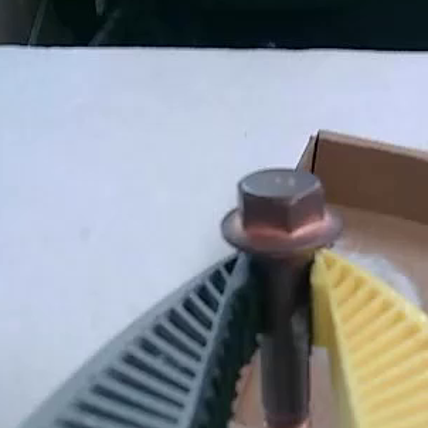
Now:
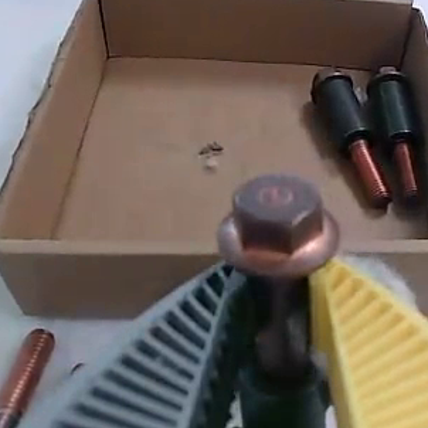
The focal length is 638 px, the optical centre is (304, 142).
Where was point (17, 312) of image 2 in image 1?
out of view
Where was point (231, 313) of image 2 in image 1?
on the gripper
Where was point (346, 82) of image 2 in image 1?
out of view
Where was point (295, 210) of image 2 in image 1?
moved
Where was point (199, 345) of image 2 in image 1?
on the gripper
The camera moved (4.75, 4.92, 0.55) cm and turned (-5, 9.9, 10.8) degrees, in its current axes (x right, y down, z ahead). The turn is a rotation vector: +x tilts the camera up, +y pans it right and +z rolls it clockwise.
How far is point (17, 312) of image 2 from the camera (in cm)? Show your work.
Same point in image 1: out of view, so can't triangulate
Estimated depth ~ 24.1 cm
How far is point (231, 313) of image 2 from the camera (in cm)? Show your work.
Same point in image 1: it moves with the camera, so can't triangulate
Estimated depth ~ 10.6 cm
